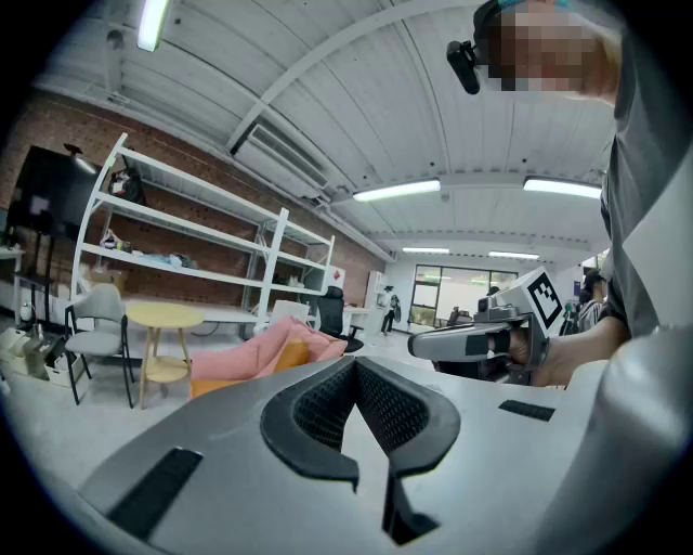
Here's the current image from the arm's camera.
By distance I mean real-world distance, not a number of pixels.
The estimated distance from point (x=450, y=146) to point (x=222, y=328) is 3.73 m.
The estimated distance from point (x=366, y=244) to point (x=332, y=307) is 2.55 m.
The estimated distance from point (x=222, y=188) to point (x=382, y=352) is 4.05 m.
